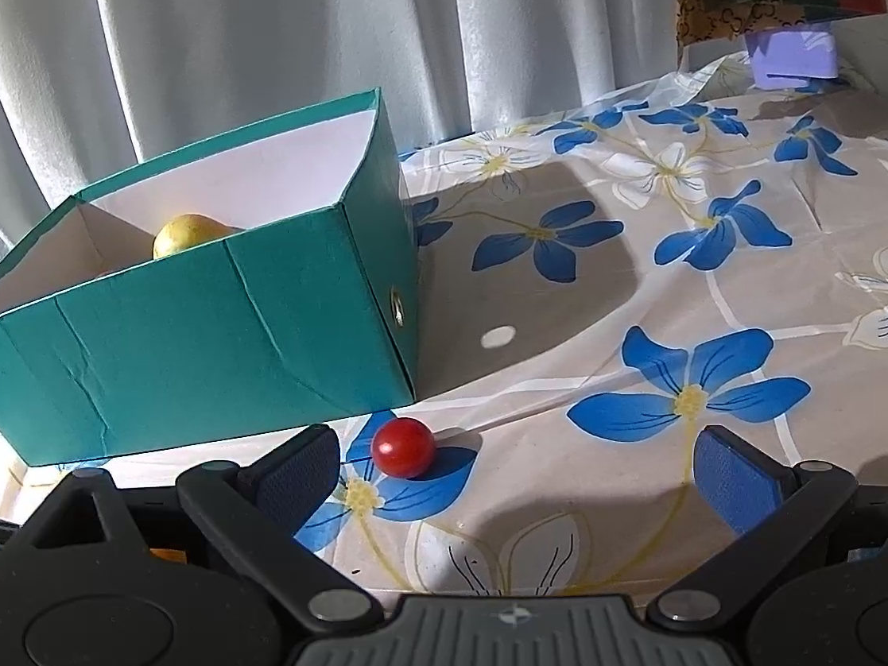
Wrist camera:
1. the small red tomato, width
~2.8 centimeters
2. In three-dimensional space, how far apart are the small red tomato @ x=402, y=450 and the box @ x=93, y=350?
~16.6 centimeters
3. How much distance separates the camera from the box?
~24.0 centimeters
